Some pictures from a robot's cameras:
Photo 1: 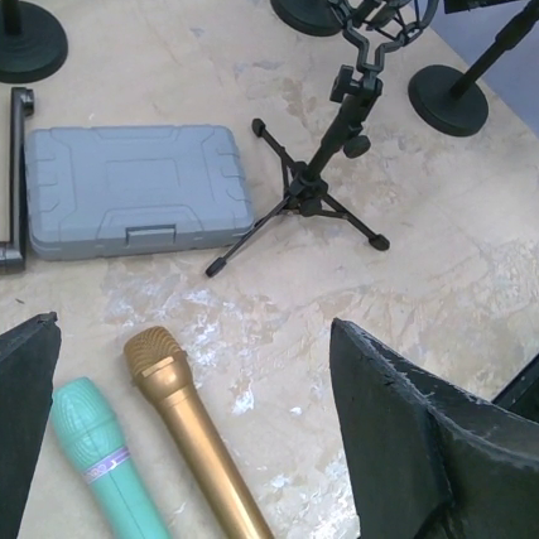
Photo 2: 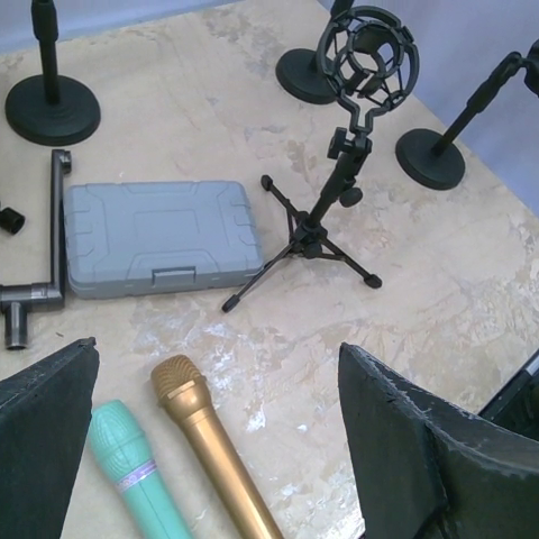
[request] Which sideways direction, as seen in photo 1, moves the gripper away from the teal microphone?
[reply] Right.
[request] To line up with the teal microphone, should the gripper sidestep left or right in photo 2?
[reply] Left.
